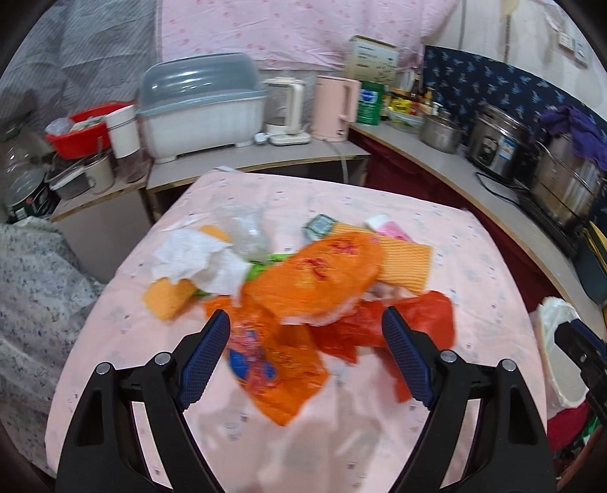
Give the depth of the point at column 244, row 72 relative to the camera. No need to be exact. About 56cm
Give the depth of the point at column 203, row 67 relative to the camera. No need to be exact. About 49cm
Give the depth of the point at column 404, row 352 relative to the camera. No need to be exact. About 8cm
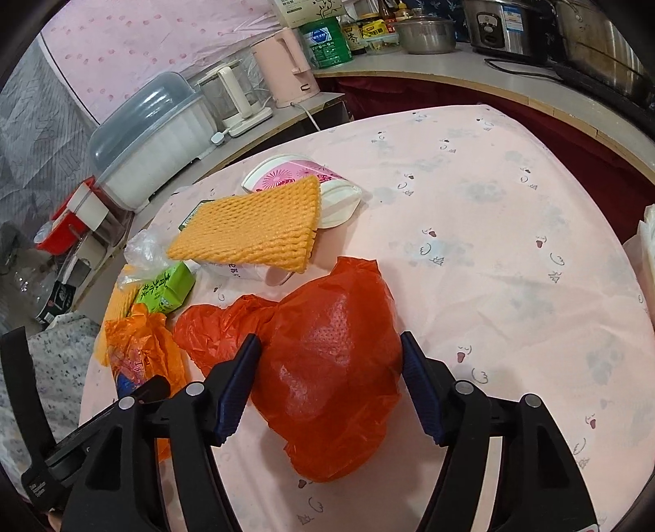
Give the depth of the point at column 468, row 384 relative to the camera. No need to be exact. About 7cm
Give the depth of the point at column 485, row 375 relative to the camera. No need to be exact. About 11cm
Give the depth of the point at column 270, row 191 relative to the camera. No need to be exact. About 18cm
